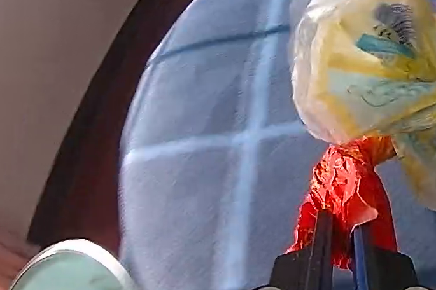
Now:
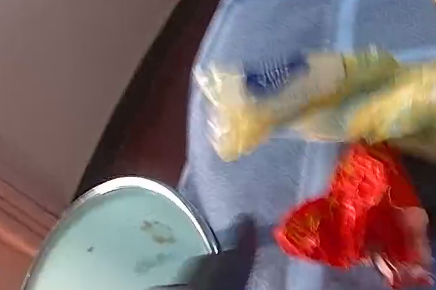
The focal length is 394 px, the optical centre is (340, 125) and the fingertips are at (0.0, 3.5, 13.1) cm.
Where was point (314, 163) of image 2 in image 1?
[231, 237]
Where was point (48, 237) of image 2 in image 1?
out of view
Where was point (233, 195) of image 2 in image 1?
[162, 267]
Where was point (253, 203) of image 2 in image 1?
[179, 274]
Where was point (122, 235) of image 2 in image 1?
[74, 289]
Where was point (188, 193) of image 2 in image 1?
[124, 258]
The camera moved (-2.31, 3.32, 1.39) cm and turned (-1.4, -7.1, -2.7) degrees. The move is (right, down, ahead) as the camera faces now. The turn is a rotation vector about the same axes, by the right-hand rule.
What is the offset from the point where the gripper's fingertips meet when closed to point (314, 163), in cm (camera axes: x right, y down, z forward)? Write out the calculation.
Same point in image 1: (231, 237)
Lens distortion: too large to triangulate
Depth by eye ≈ 18.6 cm
Right of the camera = (x − centre x) × depth / focal length = (314 − 340) × 18.6 / 394 = -1.2 cm
Down from the camera = (y − centre y) × depth / focal length = (163 − 125) × 18.6 / 394 = 1.8 cm
From the fingertips = (right, down, depth) − fingertips = (-1.2, 1.8, 18.6) − (0.0, 3.5, 13.1) = (-1.2, -1.7, 5.5) cm
Would closing now pinch that exact spot? no
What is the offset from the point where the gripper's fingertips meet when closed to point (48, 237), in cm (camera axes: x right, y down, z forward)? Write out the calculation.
Same point in image 1: out of view, so can't triangulate
Depth by eye ≈ 23.1 cm
Right of the camera ≈ -22.4 cm
Down from the camera ≈ 8.6 cm
From the fingertips = (right, down, depth) − fingertips = (-22.4, 8.6, 23.1) − (0.0, 3.5, 13.1) = (-22.4, 5.1, 10.0) cm
Would closing now pinch that exact spot? no
